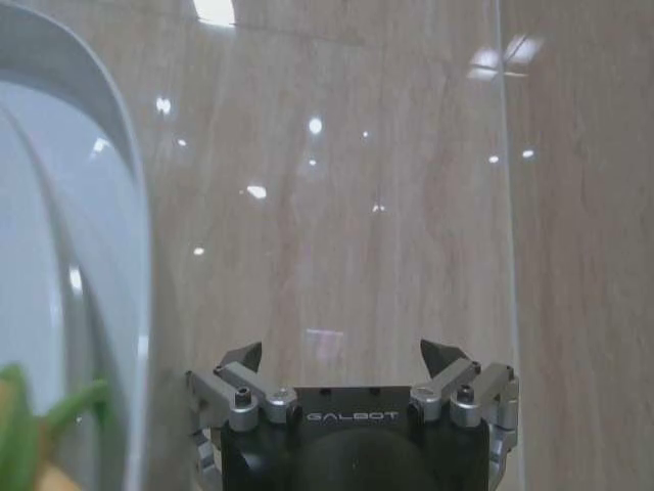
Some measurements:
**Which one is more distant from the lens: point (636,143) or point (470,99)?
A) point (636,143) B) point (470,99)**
B

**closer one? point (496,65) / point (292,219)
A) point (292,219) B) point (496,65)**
A

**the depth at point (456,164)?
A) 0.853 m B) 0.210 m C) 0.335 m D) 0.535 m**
D

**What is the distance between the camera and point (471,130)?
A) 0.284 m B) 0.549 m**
B

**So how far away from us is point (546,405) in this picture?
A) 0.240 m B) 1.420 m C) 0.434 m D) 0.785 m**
C

